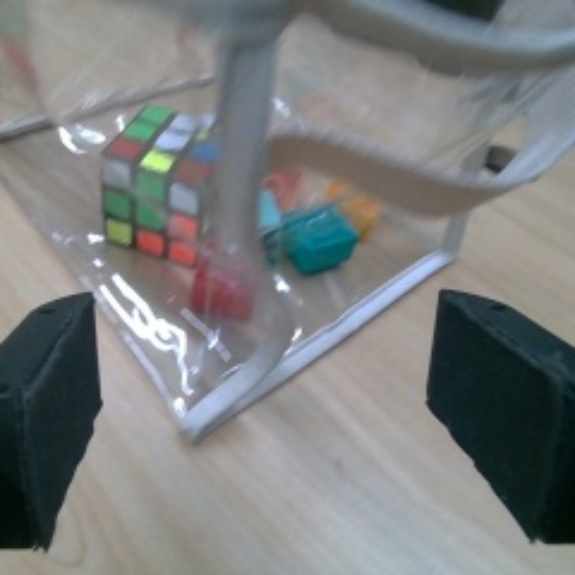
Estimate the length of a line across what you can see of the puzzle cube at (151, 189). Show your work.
Actual span: about 7.9 cm
Opposite edges: (140, 251), (168, 108)
Span in the image = sqrt((168 - 140)^2 + (251 - 108)^2) = 146 px
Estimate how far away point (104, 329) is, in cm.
25.4
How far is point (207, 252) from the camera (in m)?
0.265
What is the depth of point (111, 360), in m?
0.242
